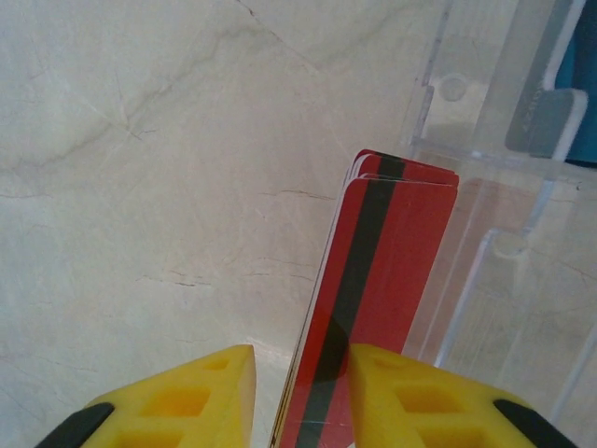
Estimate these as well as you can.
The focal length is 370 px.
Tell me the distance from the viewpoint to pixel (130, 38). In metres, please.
0.147 m.
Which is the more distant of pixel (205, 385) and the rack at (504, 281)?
The rack at (504, 281).
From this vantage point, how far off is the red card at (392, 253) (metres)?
0.087 m.
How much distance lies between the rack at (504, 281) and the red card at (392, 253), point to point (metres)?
0.054 m.
